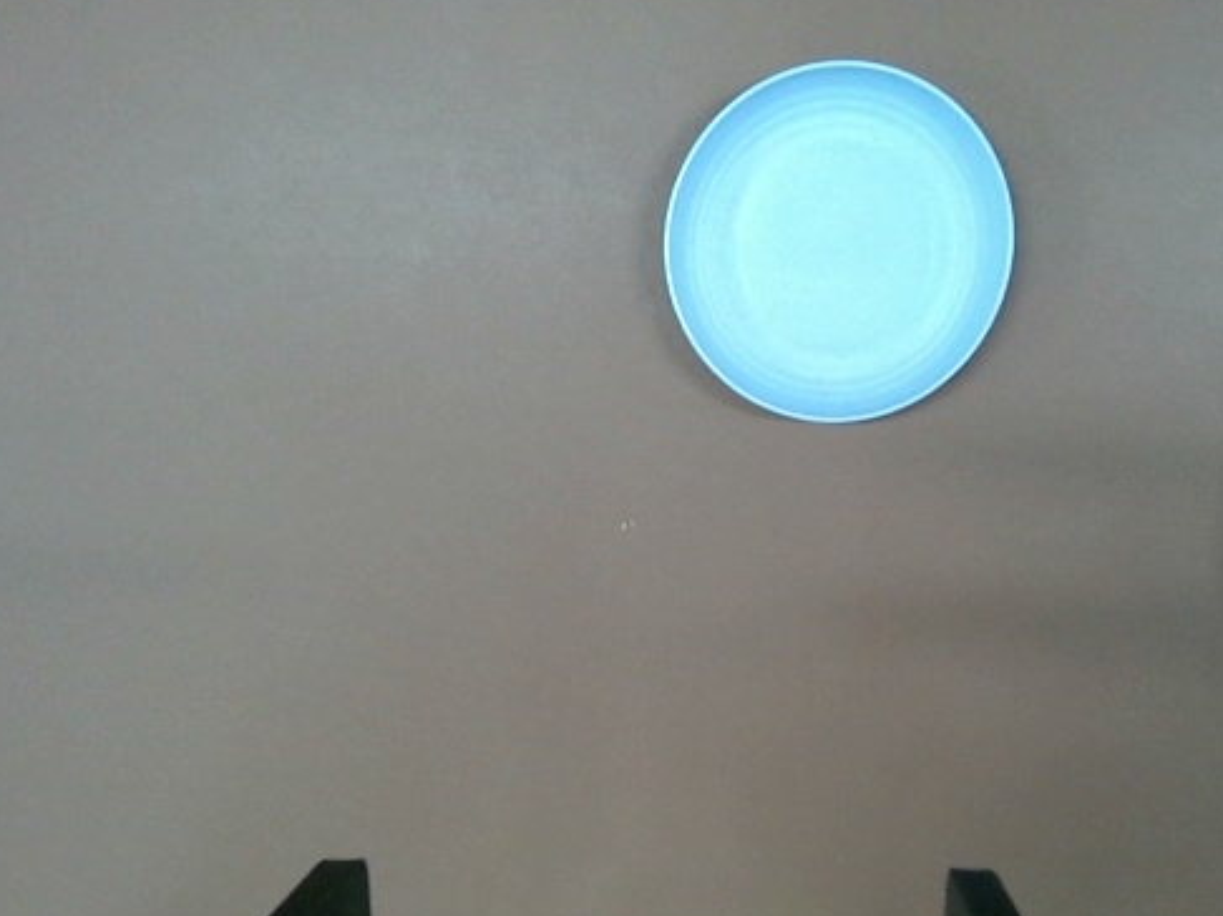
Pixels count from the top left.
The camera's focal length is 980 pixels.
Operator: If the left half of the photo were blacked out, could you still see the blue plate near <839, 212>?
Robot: yes
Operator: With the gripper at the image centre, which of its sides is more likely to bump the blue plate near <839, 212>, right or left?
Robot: right
